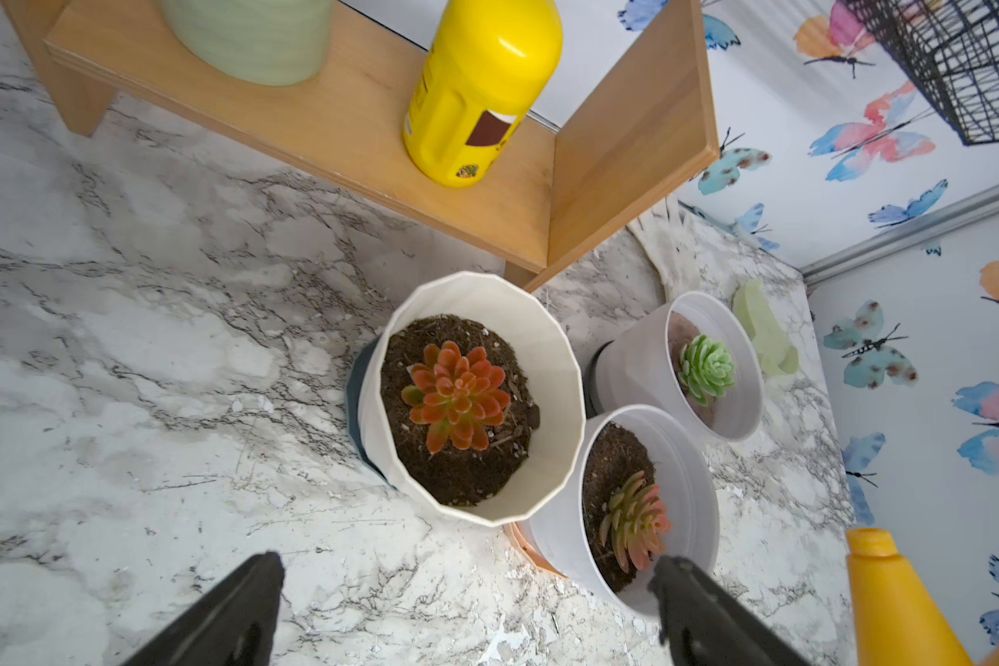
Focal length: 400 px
The gripper's remaining advance to be level with the succulent near x=456, y=393 is 0.14 m.
The separation between the fingertips and the ribbed cream-white pot near x=564, y=383 measures 0.19 m.
